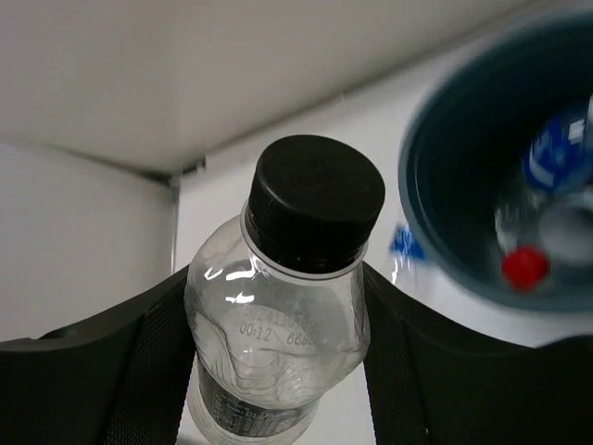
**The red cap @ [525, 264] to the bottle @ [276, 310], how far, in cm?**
27.6 cm

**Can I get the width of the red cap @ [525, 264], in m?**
0.034 m

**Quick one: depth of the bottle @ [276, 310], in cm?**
9.9 cm

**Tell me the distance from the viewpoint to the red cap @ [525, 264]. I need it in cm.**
29.6 cm

